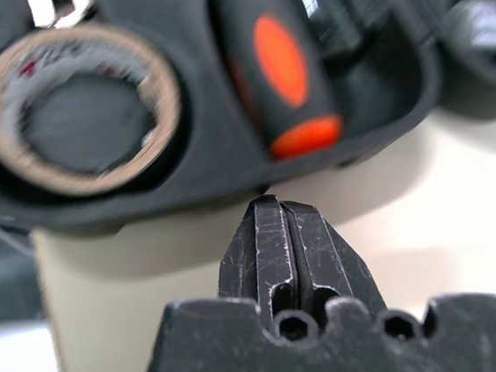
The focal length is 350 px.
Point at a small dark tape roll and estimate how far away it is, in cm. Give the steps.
Location: (79, 107)
Edge pixels: (13, 172), (144, 41)
Apparent size = √((144 - 13)² + (172 - 41)²) = 185 px
Actual size ≈ 5.0 cm
Distance from the camera = focal length × actual size / apparent size = 350 × 5.0 / 185 = 9.5 cm
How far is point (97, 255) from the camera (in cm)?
10.6
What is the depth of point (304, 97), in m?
0.11
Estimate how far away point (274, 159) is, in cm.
10.7
